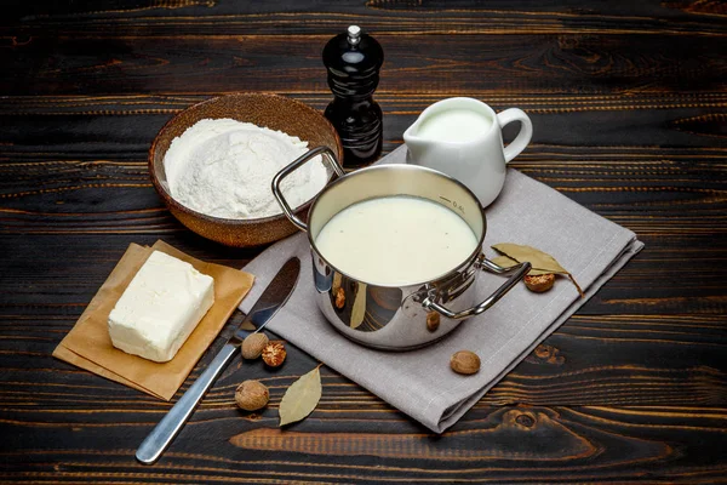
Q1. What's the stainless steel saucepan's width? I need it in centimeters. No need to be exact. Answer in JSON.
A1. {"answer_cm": 15}

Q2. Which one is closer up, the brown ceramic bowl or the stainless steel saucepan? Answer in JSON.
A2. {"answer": "stainless steel saucepan"}

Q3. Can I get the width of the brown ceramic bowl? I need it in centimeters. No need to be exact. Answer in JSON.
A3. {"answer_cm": 15}

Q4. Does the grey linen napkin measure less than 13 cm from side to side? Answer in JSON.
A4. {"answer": false}

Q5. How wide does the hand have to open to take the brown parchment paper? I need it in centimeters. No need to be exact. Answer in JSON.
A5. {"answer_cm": 11}

